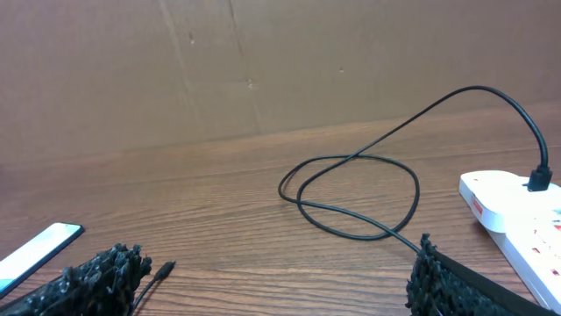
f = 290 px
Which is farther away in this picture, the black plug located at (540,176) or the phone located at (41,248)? the phone
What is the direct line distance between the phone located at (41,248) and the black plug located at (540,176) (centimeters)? 62.8 centimeters
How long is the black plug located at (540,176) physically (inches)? 1.0 inches
